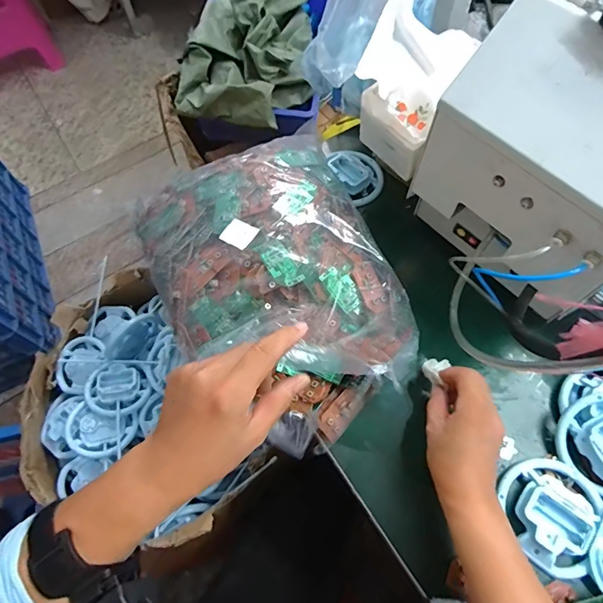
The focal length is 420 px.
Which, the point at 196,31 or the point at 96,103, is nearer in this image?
the point at 196,31

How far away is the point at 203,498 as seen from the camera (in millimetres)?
645

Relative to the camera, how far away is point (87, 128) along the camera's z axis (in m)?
1.772

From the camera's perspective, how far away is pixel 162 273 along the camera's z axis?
1.593 feet

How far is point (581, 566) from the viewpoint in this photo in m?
0.402

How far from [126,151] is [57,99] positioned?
1.455 ft

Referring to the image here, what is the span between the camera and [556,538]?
39.9 cm

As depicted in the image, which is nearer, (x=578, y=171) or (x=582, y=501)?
(x=578, y=171)

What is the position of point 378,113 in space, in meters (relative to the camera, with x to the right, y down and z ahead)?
(0.086, -0.210, 0.465)

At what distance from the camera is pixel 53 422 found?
69.6 centimetres

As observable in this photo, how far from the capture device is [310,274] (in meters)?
0.460

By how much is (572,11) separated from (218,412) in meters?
0.410

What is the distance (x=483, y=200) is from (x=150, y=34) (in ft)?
8.009

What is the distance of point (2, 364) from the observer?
1.169 meters

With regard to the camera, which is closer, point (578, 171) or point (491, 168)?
point (578, 171)

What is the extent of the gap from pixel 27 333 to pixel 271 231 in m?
0.992

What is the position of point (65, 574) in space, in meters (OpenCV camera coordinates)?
(-0.160, 0.185, 0.283)

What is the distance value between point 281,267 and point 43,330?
42.41 inches

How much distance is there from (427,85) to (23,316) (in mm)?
1168

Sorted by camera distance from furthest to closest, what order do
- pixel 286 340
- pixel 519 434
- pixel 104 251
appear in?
1. pixel 104 251
2. pixel 519 434
3. pixel 286 340

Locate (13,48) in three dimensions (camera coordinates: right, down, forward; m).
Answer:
(-1.350, -1.183, 1.952)

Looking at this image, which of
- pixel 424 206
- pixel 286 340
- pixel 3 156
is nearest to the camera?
pixel 286 340

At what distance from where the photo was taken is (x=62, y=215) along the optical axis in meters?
1.514
